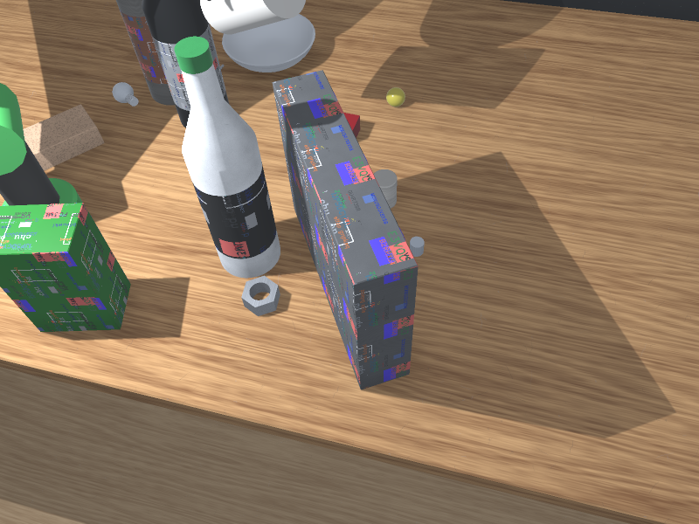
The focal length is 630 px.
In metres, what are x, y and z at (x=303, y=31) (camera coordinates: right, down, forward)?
(-0.074, -0.373, 1.020)

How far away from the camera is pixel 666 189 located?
82.4 centimetres

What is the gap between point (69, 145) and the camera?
887mm

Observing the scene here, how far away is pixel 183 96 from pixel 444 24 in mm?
459

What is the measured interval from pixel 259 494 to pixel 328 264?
0.881m

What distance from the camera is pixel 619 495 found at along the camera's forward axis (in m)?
0.604

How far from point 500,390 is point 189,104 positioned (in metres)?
0.565

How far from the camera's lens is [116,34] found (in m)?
1.074

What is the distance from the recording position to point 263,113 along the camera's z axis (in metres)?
0.943

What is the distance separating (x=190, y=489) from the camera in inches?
53.62

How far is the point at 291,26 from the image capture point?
1033mm

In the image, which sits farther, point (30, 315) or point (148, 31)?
point (148, 31)

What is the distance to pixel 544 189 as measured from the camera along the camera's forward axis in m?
0.833

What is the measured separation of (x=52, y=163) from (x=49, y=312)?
0.935 feet

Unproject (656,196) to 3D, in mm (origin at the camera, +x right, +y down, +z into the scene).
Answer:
(397, -84, 817)

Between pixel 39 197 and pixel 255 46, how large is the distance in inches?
17.26

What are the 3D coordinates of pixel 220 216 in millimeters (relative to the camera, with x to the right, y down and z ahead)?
(-138, -49, 676)

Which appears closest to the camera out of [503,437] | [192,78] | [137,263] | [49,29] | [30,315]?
[192,78]

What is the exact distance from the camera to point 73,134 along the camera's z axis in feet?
2.899

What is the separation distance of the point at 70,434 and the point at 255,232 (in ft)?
3.297

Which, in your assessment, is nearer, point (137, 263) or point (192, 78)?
point (192, 78)

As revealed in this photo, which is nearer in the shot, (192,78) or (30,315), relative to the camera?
(192,78)

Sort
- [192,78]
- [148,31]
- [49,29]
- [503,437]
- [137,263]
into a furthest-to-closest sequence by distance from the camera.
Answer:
1. [49,29]
2. [148,31]
3. [137,263]
4. [503,437]
5. [192,78]
